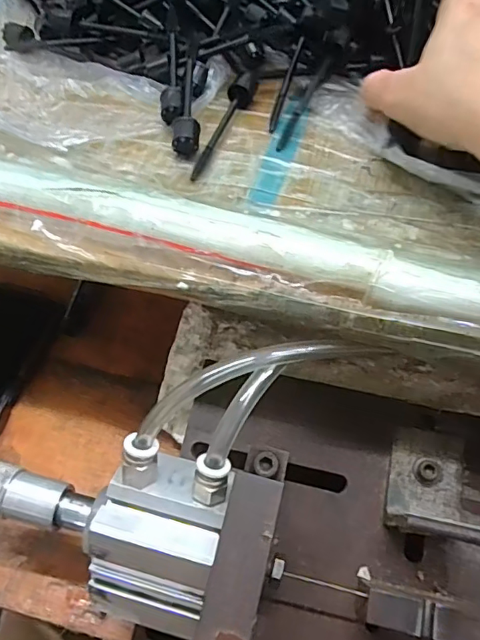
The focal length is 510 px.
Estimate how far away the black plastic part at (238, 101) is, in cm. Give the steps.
Edges: (246, 72), (197, 179)
Actual size ≈ 6.5 cm
Size in the image = √((246 − 197)² + (179 − 72)²) = 118 px
Depth = focal length × actual size ÷ size in the image = 510 × 6.5 ÷ 118 = 28.1 cm
